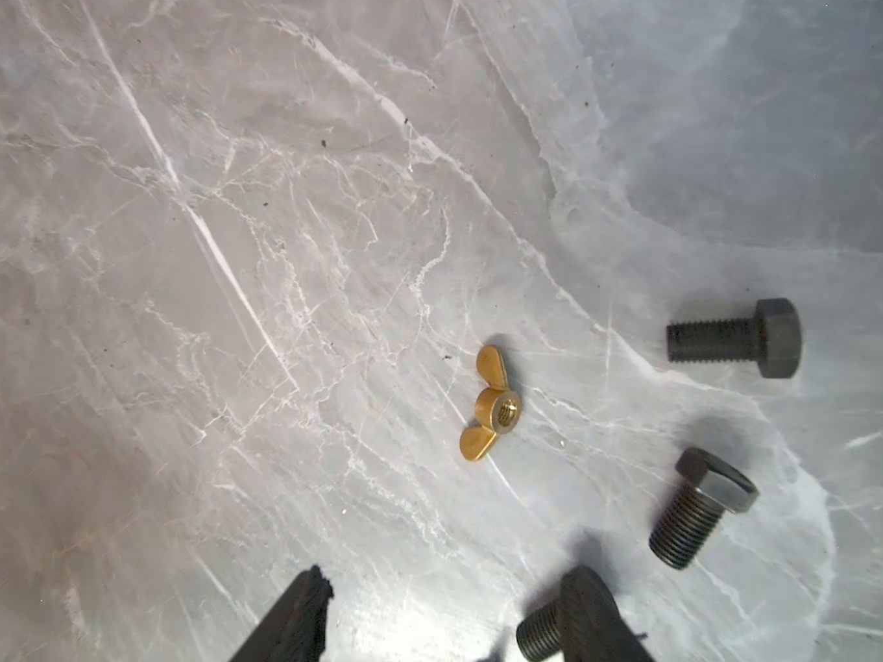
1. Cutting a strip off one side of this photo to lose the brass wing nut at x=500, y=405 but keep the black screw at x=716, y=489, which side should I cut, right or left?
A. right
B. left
B.
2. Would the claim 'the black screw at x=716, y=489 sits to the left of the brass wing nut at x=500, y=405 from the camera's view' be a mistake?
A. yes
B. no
A.
